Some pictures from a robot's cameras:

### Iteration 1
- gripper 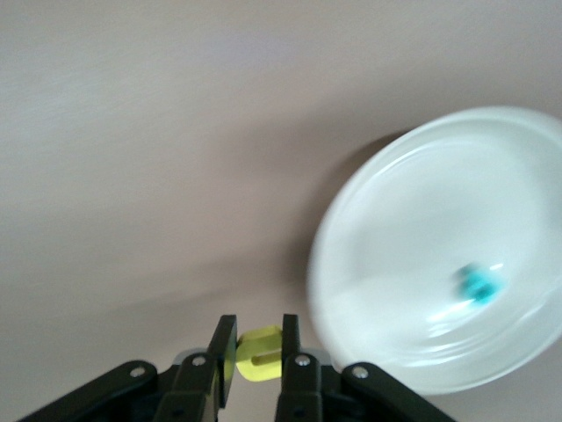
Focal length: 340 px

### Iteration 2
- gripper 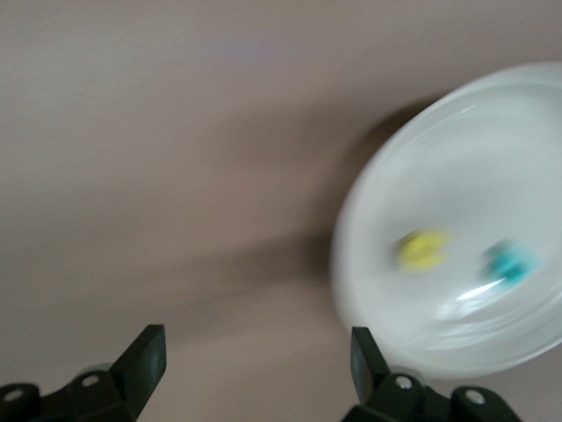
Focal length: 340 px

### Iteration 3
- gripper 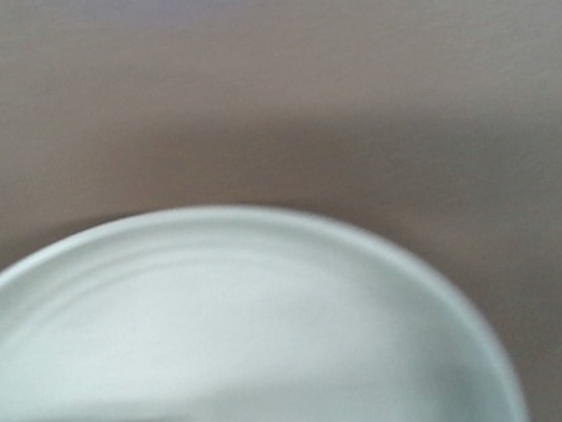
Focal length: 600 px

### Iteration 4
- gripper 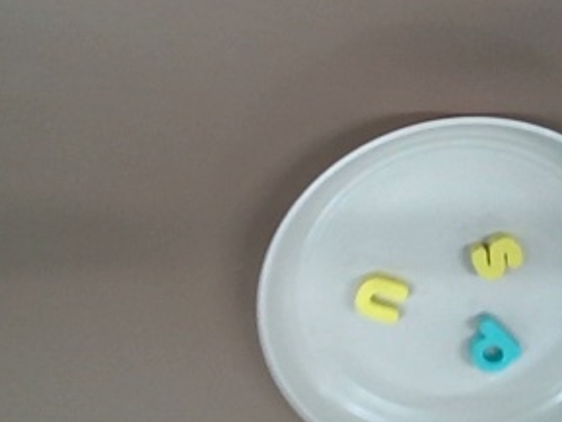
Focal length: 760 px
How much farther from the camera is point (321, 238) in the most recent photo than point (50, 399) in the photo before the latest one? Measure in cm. 19.2 cm.
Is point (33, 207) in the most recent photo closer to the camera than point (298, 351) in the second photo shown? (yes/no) No.
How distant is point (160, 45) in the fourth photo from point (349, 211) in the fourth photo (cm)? 11.4 cm.
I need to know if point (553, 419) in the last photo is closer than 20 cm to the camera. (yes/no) No.
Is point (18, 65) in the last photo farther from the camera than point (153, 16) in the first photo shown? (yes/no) Yes.
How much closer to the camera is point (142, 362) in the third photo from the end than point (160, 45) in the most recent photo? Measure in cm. 22.2 cm.
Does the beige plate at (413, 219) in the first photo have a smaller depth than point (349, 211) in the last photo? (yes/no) Yes.
